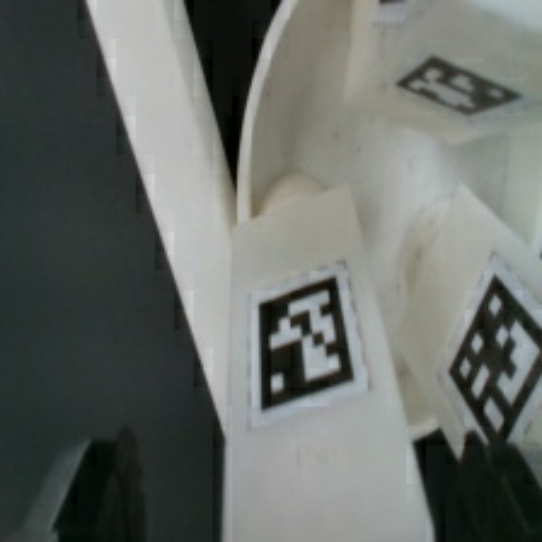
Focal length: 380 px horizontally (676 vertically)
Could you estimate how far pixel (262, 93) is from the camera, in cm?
12.2 cm.
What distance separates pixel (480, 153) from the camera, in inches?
5.7 in.
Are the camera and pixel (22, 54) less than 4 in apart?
No.
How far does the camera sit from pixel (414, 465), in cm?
6.9 cm.
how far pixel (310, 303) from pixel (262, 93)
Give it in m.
0.048 m.
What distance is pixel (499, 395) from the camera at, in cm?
9.8 cm.
